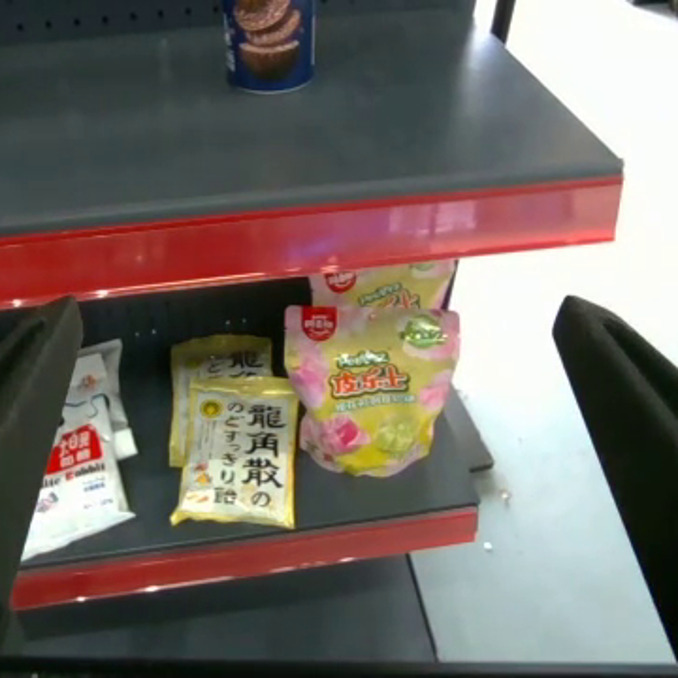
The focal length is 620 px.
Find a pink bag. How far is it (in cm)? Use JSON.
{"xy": [373, 385], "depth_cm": 63.4}
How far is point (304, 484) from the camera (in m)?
0.703
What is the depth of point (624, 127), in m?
2.302
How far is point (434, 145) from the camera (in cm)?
38.1
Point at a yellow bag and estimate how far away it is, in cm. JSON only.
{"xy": [240, 443], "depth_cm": 71.1}
